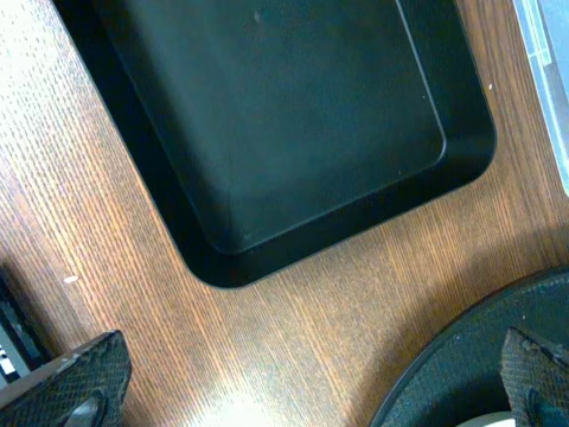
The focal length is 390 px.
the black rectangular tray at pixel (293, 119) approach-axis distance ahead of gripper (m): 0.169
planar gripper move to the black rectangular tray at pixel (293, 119) (m; count left and up as positive): 0.016, 0.020
